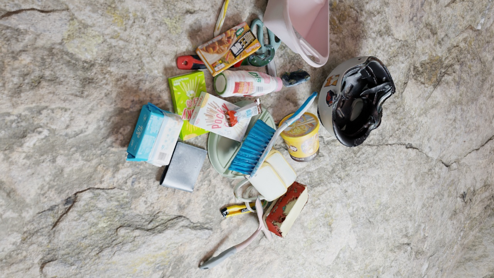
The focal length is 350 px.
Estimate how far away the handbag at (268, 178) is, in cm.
101.8
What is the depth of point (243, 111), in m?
0.882
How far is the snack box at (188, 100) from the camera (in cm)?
86.5
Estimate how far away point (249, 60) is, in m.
0.880
